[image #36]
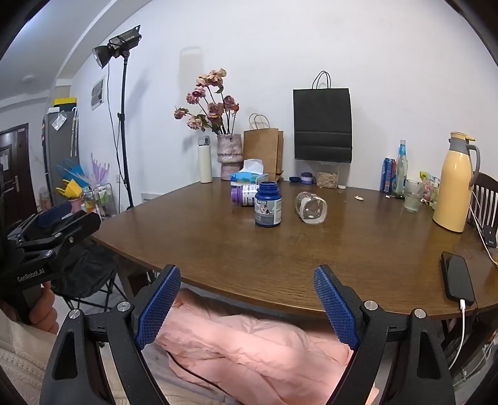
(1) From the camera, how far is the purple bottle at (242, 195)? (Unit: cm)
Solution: 56.4
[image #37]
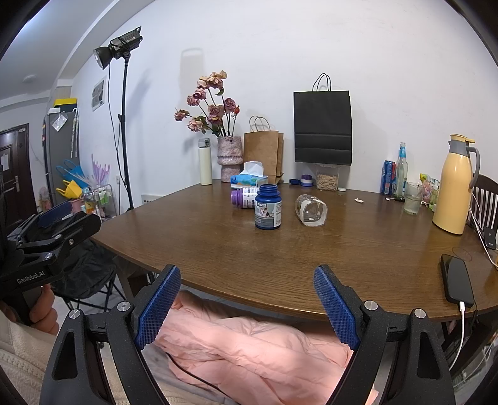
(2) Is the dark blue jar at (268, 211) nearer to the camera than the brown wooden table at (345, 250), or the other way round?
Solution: brown wooden table
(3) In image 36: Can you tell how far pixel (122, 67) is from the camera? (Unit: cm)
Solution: 118.1
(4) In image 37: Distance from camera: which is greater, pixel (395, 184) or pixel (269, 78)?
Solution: pixel (269, 78)
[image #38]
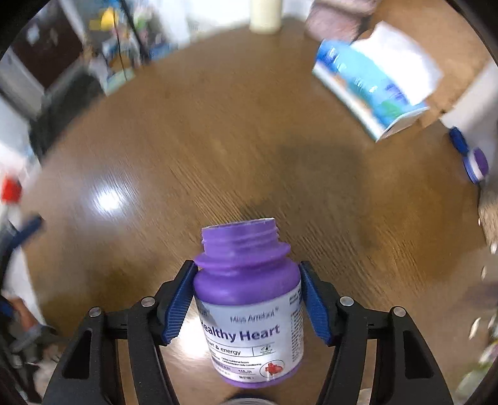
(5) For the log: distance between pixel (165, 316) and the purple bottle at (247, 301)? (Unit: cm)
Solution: 3.7
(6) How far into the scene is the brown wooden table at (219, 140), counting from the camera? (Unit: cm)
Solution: 18.4
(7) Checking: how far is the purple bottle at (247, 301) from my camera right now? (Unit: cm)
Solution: 7.7
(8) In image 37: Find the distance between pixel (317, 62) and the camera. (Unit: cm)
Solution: 73.3
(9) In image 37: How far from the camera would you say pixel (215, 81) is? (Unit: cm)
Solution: 66.5
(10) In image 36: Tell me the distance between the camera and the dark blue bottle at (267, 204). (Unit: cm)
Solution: 42.7
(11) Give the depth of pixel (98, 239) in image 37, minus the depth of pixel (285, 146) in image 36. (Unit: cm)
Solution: -54.0
